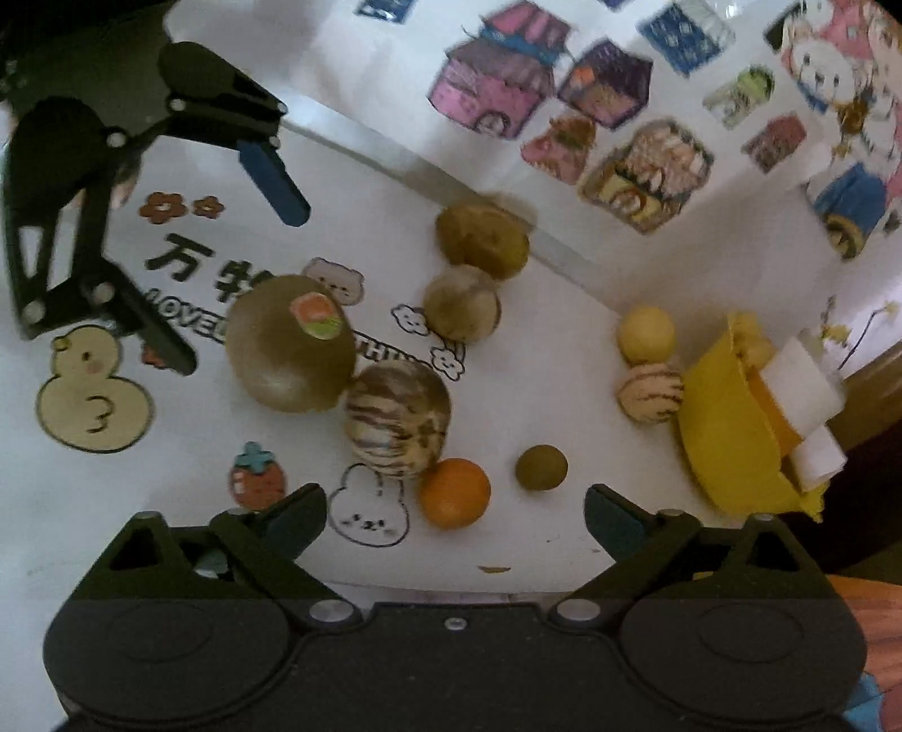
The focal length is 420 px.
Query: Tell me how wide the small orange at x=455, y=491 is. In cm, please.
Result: About 3.4 centimetres, judging by the image.
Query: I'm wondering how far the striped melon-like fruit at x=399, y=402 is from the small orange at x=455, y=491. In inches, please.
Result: Around 2.0 inches.
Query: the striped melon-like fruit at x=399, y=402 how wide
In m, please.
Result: It's about 0.045 metres across.
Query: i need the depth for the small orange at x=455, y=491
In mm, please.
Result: Roughly 190 millimetres from the viewpoint.
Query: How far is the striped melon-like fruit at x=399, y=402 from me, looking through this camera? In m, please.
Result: 0.169 metres.
